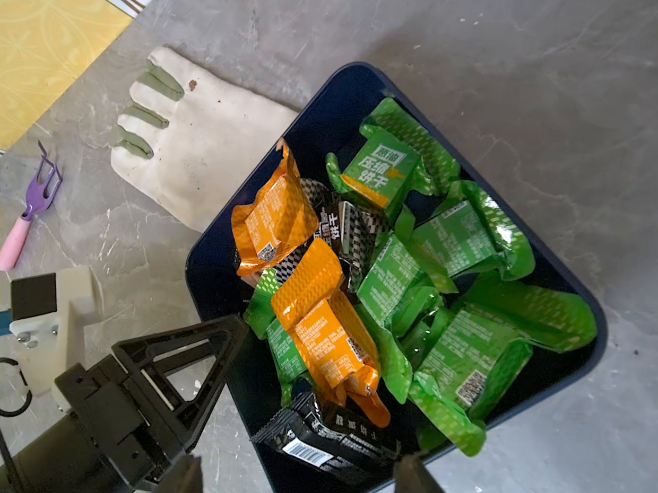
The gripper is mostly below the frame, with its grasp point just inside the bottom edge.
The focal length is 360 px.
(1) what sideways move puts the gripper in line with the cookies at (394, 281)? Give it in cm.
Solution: Right by 5.5 centimeters
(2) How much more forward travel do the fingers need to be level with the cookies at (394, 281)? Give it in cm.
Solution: 10.7 centimeters
